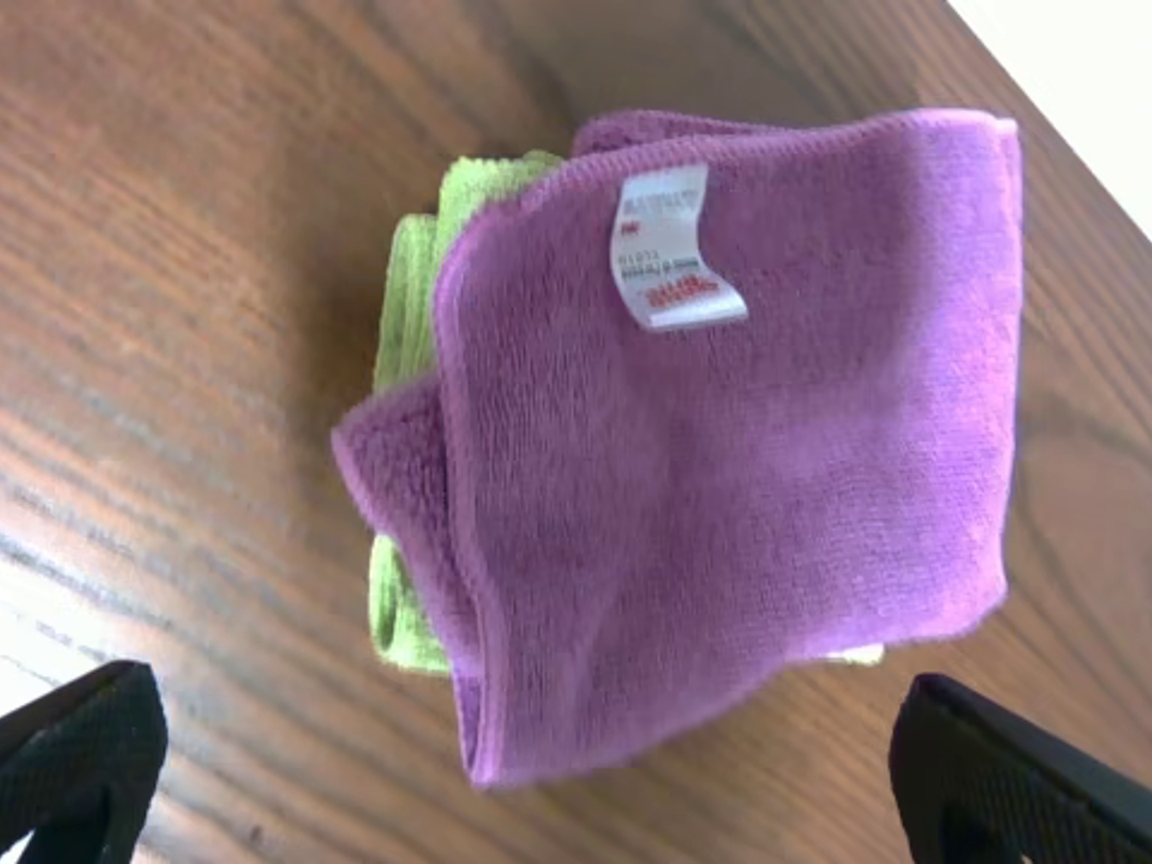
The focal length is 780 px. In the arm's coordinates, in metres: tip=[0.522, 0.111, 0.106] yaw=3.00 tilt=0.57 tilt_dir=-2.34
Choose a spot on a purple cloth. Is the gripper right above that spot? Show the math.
Purple cloth: at (690, 507)
Spot straight below the gripper: (396, 593)
Gap right in the picture ≈ 0.056 m
Gap up in the picture ≈ 0.018 m
Picture right, in the arm's axes = (cos(yaw), sin(yaw)) = (cos(3.00), sin(3.00)) = (-0.990, 0.141)
Picture up, in the arm's axes = (-sin(yaw), cos(yaw)) = (-0.141, -0.990)
Move = gap right × picture right + gap up × picture up = 0.056 × (-0.990, 0.141) + 0.018 × (-0.141, -0.990) = (-0.058, -0.010) m
New position = tip + move = (0.522, 0.111) + (-0.058, -0.010) = (0.464, 0.101) m
Length of the move = √((-0.058)² + (-0.010)²) = 0.059 m
Lined up (within 0.02 m)? 0.059 ≥ 0.02, so no
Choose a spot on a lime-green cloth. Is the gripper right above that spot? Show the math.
Lime-green cloth: at (406, 639)
Spot straight below the gripper: (396, 593)
Gap right in the picture ≈ 0.004 m
Gap up in the picture ≈ -0.011 m
Picture right, in the arm's axes = (cos(yaw), sin(yaw)) = (cos(3.00), sin(3.00)) = (-0.990, 0.141)
Picture up, in the arm's axes = (-sin(yaw), cos(yaw)) = (-0.141, -0.990)
Move = gap right × picture right + gap up × picture up = 0.004 × (-0.990, 0.141) + (-0.011) × (-0.141, -0.990) = (-0.002, 0.011) m
New position = tip + move = (0.522, 0.111) + (-0.002, 0.011) = (0.520, 0.122) m
Length of the move = √((-0.002)² + 0.011²) = 0.011 m
Lined up (within 0.02 m)? 0.011 < 0.02, so yes
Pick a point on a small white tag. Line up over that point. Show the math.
Small white tag: at (678, 296)
Spot straight below the gripper: (396, 593)
Gap right in the picture ≈ 0.050 m
Gap up in the picture ≈ 0.061 m
Picture right, in the arm's axes = (cos(yaw), sin(yaw)) = (cos(3.00), sin(3.00)) = (-0.990, 0.141)
Picture up, in the arm's axes = (-sin(yaw), cos(yaw)) = (-0.141, -0.990)
Move = gap right × picture right + gap up × picture up = 0.050 × (-0.990, 0.141) + 0.061 × (-0.141, -0.990) = (-0.058, -0.053) m
New position = tip + move = (0.522, 0.111) + (-0.058, -0.053) = (0.464, 0.058) m
Length of the move = √((-0.058)² + (-0.053)²) = 0.079 m
Lined up before the move (within 0.02 m)? 0.079 ≥ 0.02, so no
